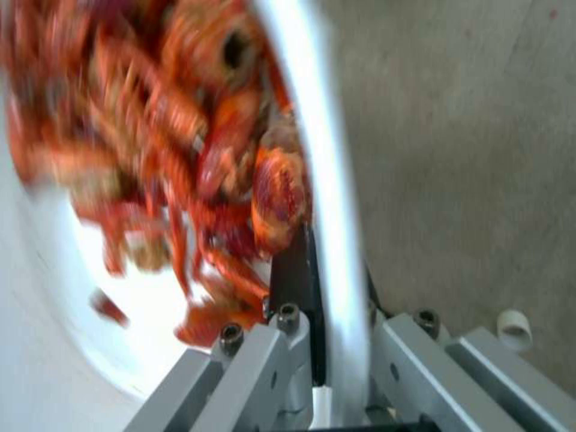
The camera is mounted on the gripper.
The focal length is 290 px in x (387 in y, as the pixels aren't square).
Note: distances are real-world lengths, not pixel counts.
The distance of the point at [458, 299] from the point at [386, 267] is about 9.6 inches.
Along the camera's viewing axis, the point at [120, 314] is 7.7 inches out.
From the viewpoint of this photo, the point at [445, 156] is 33.2 inches away.
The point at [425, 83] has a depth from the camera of 32.1 inches.
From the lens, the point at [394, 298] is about 43.7 inches away.
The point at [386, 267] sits 42.8 inches from the camera.
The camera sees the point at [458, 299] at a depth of 38.8 inches.
